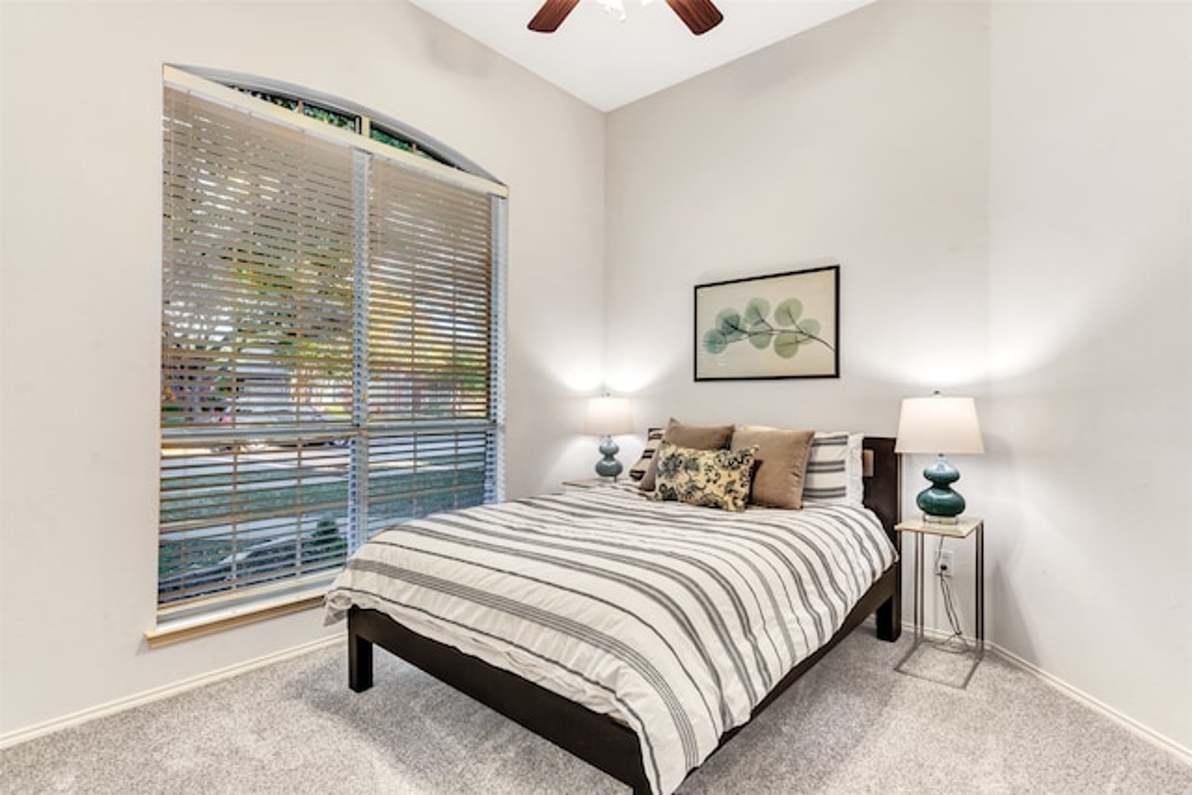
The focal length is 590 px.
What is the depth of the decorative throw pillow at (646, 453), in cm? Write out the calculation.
Edges: (658, 427), (634, 481)
True span: about 35.3 cm
Apparent span = sqrt((658 - 634)^2 + (481 - 427)^2) = 59 px
Depth = focal length * true span / apparent span = 590 * 35.3 / 59 = 353.0 cm
